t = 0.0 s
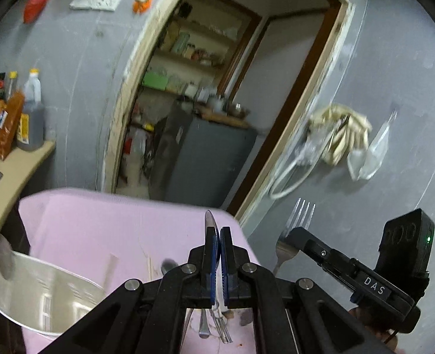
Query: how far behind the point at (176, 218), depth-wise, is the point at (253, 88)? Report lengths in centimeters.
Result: Around 99.3 cm, I think.
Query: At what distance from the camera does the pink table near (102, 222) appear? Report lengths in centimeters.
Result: That's 29.0 cm.
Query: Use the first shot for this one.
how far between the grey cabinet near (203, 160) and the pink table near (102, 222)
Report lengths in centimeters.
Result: Somewhere around 87.3 cm.
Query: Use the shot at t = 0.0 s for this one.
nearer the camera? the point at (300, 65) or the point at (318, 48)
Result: The nearer one is the point at (318, 48).
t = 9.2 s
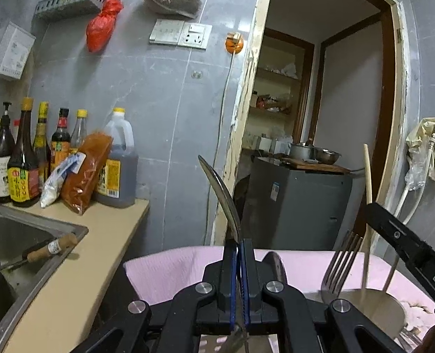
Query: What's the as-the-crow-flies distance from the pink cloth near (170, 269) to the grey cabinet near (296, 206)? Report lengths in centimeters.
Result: Straight line: 90.1 cm.
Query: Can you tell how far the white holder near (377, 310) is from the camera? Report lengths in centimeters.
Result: Roughly 11.5 cm.
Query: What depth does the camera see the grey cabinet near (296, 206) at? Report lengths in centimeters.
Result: 106.9 cm, roughly.
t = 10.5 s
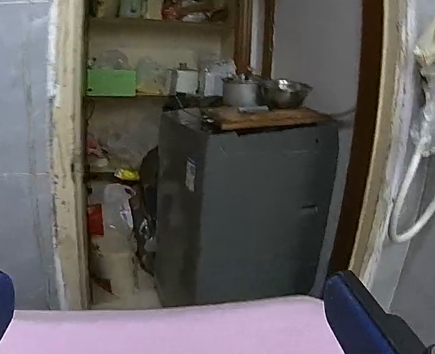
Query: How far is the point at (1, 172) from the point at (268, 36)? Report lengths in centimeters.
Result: The distance is about 150.5 cm.
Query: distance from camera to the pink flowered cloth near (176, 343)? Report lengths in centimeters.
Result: The pink flowered cloth near (176, 343) sits about 41.5 cm away.
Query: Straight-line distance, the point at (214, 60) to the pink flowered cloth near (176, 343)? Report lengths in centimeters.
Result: Around 179.9 cm, point to point.
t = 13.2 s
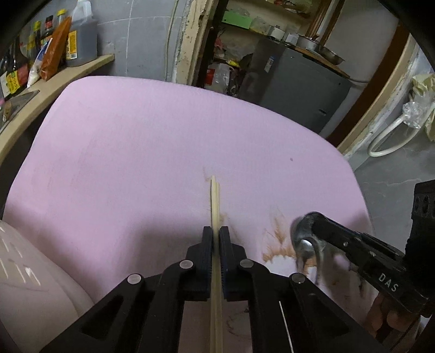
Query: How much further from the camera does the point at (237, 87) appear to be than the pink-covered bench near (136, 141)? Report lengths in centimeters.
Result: My estimate is 109.0 cm.
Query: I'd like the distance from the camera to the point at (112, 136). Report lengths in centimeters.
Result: 13.2 cm, roughly.
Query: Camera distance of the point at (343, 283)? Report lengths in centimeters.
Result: 12.6 cm.
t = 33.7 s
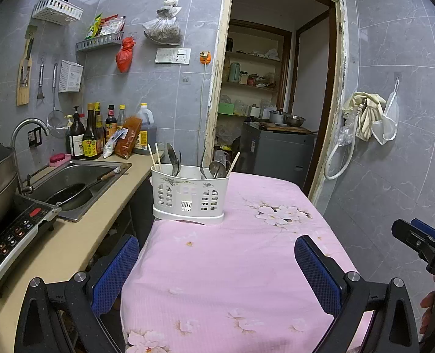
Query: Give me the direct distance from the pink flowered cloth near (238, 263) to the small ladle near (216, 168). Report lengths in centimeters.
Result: Best guess: 22.5 cm.
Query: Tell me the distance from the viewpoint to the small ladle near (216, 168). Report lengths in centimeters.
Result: The depth is 44.9 cm.
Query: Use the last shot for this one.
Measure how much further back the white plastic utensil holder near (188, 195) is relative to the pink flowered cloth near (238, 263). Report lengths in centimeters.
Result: 8.0 cm.
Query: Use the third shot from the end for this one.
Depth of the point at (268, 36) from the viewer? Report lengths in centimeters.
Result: 177.4 cm or so.
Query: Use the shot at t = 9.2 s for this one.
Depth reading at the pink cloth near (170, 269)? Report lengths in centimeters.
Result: Looks like 31.4 cm.
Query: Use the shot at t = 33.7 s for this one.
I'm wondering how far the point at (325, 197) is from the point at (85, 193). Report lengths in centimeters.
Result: Estimated: 128.9 cm.
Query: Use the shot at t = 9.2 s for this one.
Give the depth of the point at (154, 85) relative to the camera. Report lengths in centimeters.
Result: Around 55.1 cm.
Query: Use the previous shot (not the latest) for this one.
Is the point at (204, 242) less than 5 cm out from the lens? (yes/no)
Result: no
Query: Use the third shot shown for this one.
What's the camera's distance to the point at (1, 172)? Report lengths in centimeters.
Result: That's 59.0 cm.
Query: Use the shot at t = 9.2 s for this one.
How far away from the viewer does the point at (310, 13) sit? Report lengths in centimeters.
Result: The point at (310, 13) sits about 131.8 cm away.
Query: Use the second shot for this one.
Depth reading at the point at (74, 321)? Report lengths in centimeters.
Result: I'd say 16.2 cm.
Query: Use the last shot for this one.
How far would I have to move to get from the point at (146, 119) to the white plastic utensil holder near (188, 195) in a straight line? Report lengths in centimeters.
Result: Roughly 57.0 cm in a straight line.
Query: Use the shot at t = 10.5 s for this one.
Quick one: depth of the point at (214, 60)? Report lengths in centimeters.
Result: That's 201.5 cm.
